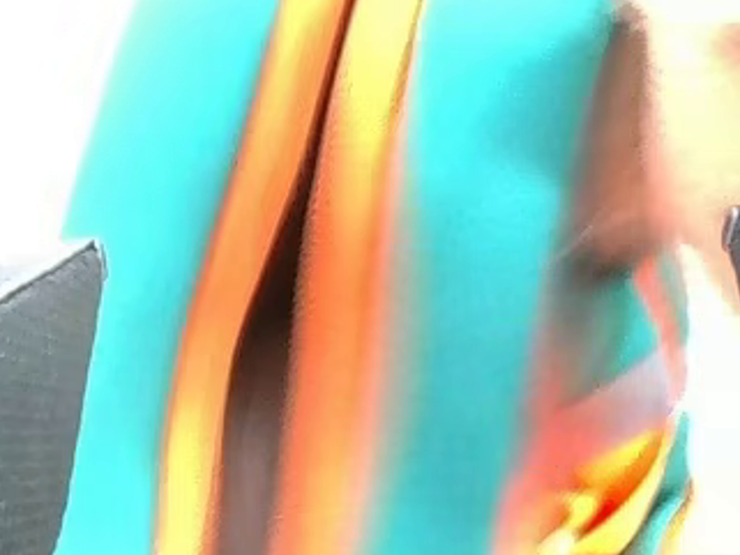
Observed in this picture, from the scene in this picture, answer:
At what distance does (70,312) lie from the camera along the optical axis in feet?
0.303

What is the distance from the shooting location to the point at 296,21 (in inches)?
4.87

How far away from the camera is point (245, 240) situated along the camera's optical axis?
0.127m

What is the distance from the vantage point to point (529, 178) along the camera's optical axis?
117 millimetres

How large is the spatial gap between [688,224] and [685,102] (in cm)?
1.5

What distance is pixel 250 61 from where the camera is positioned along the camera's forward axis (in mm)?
126

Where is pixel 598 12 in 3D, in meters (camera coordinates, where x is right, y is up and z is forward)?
(0.029, 0.034, 0.116)

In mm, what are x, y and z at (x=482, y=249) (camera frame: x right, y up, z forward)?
(14, 4, 117)

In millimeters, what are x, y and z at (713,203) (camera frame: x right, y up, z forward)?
(40, 9, 106)

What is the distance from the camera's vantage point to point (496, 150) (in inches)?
4.56

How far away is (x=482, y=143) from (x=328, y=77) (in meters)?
0.024

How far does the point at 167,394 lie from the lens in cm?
13.2

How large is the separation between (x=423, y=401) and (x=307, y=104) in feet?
0.141

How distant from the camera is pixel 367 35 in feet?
0.391

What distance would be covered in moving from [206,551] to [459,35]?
0.081 meters

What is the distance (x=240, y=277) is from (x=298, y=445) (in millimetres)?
24

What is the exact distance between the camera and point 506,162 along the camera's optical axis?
0.116m
